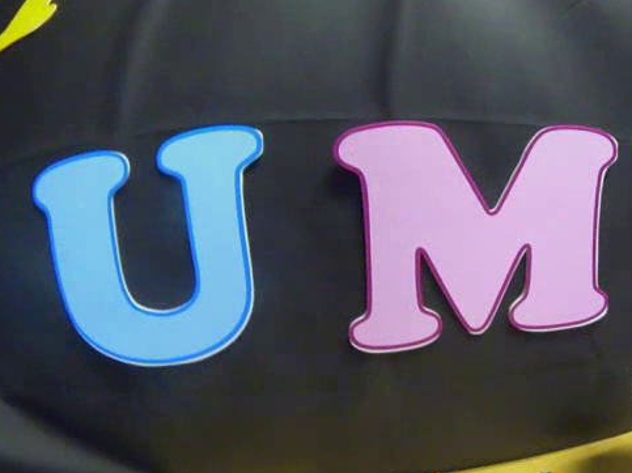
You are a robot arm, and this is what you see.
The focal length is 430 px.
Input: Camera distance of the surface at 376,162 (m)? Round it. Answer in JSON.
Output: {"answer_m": 0.46}
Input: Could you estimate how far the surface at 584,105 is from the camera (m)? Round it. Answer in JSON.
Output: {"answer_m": 0.43}
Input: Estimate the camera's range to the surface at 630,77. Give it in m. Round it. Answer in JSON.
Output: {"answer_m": 0.42}
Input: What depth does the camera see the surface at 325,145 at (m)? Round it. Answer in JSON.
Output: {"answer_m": 0.46}
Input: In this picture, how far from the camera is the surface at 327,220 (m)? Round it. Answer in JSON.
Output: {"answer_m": 0.47}
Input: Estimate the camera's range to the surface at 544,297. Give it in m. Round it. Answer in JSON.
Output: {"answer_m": 0.46}
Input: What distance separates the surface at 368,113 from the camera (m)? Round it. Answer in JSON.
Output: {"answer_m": 0.45}
